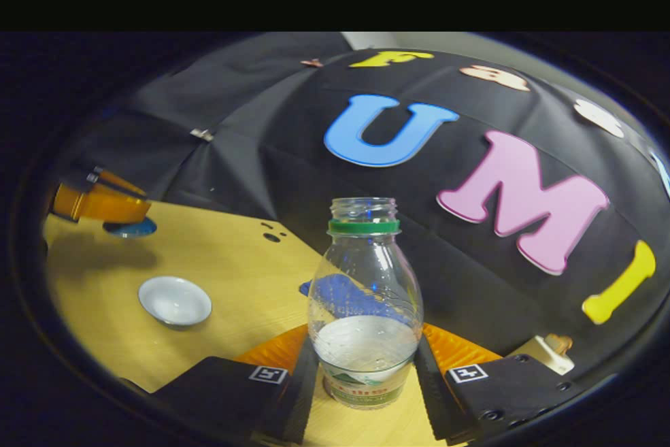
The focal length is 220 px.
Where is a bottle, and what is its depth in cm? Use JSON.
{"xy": [365, 293], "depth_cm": 10.1}
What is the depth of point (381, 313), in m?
0.101
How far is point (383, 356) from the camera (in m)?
0.103
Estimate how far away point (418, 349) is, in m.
0.115
